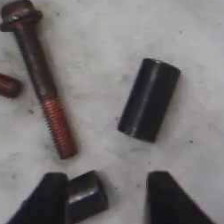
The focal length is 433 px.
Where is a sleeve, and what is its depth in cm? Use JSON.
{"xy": [87, 196], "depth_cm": 18.0}
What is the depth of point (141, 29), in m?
0.200
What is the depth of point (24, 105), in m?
0.200
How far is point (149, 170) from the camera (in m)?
0.192
